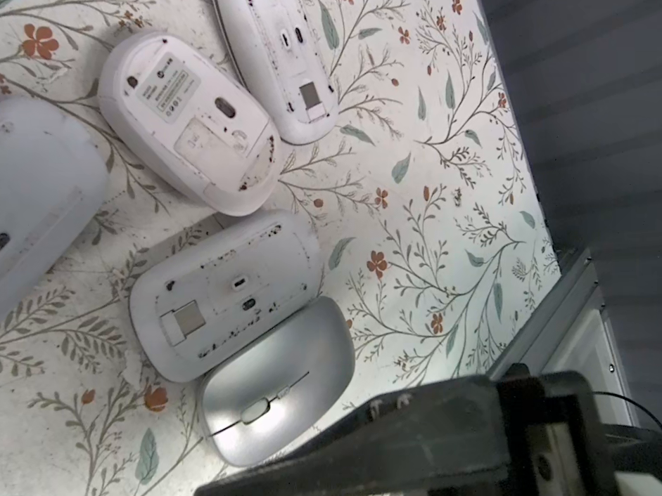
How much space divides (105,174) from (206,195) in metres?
0.05

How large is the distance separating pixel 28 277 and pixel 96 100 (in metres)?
0.09

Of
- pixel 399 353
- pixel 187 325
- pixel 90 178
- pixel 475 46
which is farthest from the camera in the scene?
pixel 475 46

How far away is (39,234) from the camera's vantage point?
0.17 metres

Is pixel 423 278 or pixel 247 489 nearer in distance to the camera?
pixel 247 489

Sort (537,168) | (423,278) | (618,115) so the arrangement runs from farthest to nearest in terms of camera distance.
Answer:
(537,168), (618,115), (423,278)

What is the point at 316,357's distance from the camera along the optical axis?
26.6 centimetres

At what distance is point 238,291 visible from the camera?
0.764 feet

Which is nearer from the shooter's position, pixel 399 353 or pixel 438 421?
pixel 438 421

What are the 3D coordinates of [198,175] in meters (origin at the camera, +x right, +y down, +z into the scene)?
(-0.064, -0.032, 0.222)

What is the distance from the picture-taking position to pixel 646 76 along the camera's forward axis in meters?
0.50

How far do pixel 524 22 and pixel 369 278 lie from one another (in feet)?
1.21

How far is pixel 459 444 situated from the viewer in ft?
0.38

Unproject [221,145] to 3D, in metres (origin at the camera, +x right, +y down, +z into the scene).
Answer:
(-0.055, -0.047, 0.231)

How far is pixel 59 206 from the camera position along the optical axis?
0.584 ft

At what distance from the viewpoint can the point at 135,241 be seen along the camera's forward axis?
0.736ft

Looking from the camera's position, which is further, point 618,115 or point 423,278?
point 618,115

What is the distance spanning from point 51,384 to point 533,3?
560mm

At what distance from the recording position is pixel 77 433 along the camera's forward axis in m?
0.20

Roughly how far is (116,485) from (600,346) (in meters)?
0.56

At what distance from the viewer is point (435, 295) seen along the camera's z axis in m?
0.39

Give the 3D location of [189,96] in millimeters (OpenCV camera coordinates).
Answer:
(-69, -68, 224)

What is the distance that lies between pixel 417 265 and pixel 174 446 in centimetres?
22.2
